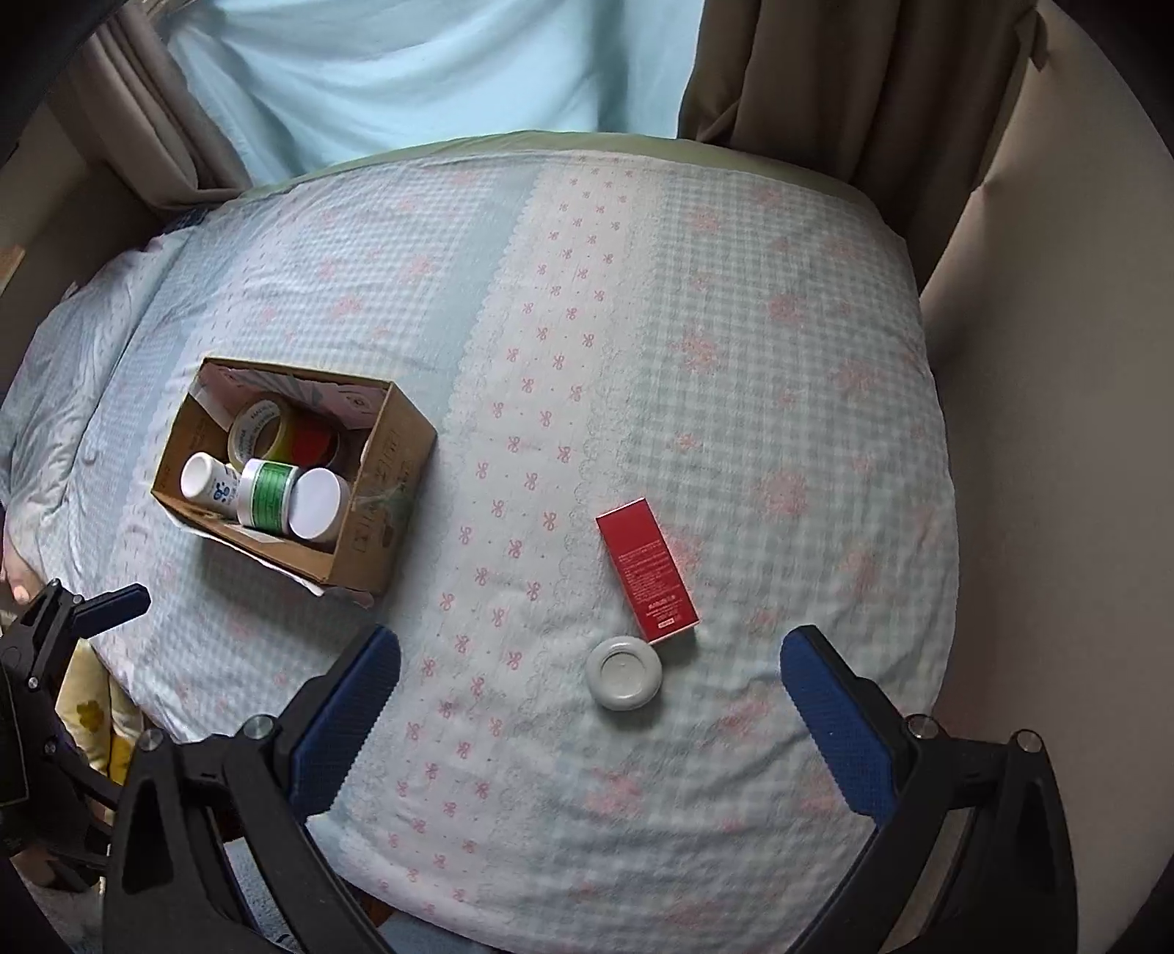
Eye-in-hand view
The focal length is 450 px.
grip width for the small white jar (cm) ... 5.5
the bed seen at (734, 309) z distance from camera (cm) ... 42.4
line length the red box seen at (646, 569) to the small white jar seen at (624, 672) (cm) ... 7.7
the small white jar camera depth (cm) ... 30.2
